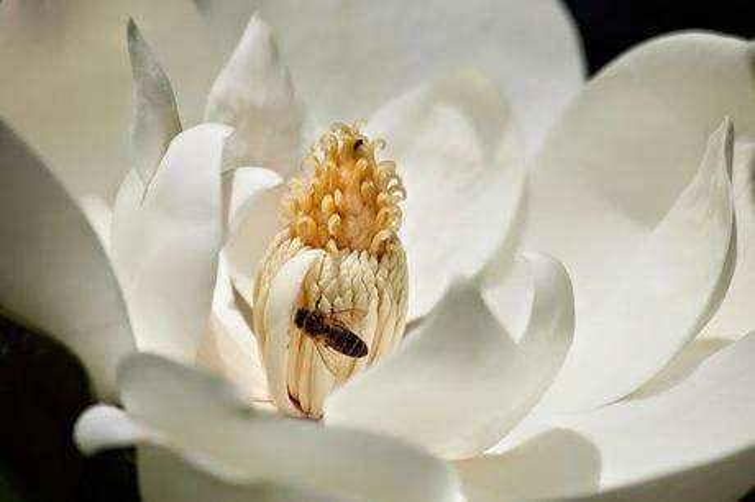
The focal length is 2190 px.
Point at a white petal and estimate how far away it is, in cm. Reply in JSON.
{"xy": [657, 294], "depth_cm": 34.2}
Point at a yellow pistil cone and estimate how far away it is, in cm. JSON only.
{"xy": [340, 271], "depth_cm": 33.3}
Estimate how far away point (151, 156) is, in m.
0.317
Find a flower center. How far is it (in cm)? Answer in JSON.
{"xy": [345, 196], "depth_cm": 33.7}
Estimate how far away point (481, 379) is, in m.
0.298
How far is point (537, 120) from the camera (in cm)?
38.8
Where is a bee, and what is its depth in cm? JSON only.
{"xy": [330, 340], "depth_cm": 32.4}
